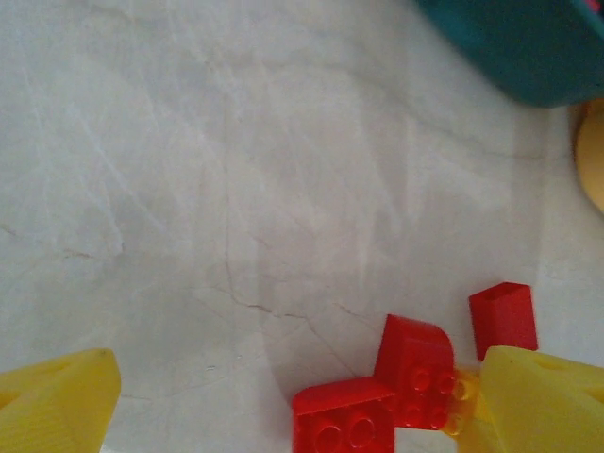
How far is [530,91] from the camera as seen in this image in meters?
0.20

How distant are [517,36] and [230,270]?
165 millimetres

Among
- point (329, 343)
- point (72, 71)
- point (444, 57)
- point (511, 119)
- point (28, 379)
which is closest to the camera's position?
point (28, 379)

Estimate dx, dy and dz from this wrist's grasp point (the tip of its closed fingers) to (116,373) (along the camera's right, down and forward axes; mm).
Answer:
(-47, 2, 1)

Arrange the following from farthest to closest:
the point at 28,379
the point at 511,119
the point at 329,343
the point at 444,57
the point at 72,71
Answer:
the point at 511,119 → the point at 444,57 → the point at 329,343 → the point at 72,71 → the point at 28,379

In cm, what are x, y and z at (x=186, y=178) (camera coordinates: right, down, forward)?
(-4.4, -1.9, 14.7)

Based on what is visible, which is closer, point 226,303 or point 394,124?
point 226,303

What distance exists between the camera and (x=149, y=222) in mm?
142

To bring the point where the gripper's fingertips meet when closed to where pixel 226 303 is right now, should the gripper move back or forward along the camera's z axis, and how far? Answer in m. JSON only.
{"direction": "forward", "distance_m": 0.061}

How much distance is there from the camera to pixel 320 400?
15.6 cm

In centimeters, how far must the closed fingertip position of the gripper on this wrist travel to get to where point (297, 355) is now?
7.8

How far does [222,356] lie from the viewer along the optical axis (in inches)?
6.05

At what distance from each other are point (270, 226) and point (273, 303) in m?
0.03

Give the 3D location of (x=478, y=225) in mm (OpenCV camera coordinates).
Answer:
(103, -2, 209)

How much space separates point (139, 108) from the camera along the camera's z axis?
5.52 inches

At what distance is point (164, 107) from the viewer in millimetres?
144

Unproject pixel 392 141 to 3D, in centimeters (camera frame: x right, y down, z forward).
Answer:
(4.8, -4.3, 18.6)

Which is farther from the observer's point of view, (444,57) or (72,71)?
(444,57)

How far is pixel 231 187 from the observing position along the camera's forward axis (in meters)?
0.15

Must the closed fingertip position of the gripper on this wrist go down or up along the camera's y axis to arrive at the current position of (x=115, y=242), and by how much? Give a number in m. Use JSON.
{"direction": "up", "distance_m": 0.030}

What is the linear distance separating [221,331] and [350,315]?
0.06m

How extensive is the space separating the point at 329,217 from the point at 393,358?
0.234 ft

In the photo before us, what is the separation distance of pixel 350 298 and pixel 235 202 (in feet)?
0.23

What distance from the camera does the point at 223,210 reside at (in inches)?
6.03

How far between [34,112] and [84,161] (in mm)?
22

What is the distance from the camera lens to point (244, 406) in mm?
158

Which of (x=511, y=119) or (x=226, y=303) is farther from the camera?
(x=511, y=119)
